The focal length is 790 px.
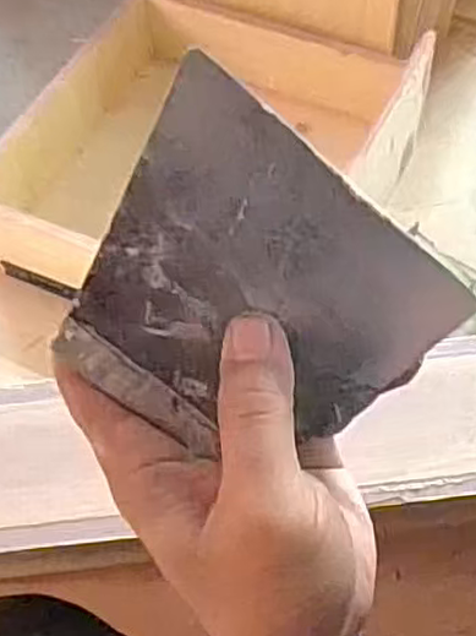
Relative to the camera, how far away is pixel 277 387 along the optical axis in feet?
0.791

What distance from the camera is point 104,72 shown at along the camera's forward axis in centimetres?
120.0

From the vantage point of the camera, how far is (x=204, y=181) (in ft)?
0.808

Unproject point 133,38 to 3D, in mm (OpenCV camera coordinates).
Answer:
(-148, -400, 1212)

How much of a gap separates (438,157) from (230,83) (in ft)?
3.269

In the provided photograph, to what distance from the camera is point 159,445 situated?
26.0 cm

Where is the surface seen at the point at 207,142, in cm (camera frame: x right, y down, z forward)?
(-0.9, -5.1, 24.3)

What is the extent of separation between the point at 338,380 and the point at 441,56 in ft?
3.722

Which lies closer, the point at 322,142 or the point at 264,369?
the point at 264,369

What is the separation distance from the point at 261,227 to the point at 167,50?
1.052 metres

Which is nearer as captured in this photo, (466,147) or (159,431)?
(159,431)

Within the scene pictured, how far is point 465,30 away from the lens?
50.79 inches

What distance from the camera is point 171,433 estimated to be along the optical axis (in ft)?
0.855

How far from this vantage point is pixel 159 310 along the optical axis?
25.7cm

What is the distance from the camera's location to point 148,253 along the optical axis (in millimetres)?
252

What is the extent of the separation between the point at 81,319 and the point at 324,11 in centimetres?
99.5

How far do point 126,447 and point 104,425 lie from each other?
10 mm

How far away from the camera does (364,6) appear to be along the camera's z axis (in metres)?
1.108

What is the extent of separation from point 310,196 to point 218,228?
0.098 feet

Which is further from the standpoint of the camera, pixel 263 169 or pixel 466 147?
pixel 466 147

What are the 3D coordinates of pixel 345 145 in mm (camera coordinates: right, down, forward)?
(157, -248, 1175)
